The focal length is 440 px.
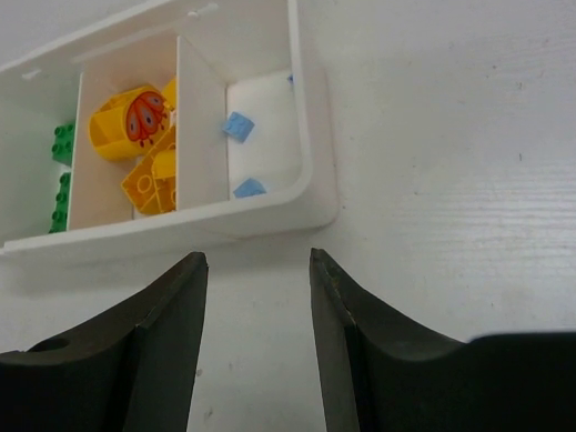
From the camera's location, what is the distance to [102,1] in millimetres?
425

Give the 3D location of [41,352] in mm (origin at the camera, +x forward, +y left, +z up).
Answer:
(67, 39, -21)

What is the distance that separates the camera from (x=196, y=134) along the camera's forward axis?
0.28 metres

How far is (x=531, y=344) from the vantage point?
3.4cm

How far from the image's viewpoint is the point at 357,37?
1.001 feet

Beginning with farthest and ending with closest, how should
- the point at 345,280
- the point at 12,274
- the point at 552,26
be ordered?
1. the point at 12,274
2. the point at 552,26
3. the point at 345,280

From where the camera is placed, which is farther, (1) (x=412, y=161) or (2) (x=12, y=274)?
(2) (x=12, y=274)

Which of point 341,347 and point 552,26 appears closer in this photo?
point 341,347

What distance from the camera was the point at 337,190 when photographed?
0.29 metres

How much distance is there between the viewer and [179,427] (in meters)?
0.10

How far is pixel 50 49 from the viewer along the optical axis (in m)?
0.29

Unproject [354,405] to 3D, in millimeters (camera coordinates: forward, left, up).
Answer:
(64, -9, -27)

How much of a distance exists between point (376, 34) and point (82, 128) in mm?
215

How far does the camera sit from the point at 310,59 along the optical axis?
24.4 centimetres

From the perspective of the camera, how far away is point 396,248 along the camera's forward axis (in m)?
0.26

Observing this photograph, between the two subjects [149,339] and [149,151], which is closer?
[149,339]

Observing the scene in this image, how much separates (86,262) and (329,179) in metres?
0.21

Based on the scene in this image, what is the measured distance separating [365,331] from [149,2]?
251 mm

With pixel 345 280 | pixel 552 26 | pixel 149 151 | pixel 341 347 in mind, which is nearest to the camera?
pixel 341 347

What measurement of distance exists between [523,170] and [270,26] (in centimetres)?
17.3

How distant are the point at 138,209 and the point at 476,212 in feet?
0.73

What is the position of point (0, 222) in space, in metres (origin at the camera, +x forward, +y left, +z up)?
(0.332, 0.225, -0.005)

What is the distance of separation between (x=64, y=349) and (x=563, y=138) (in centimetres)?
26.3
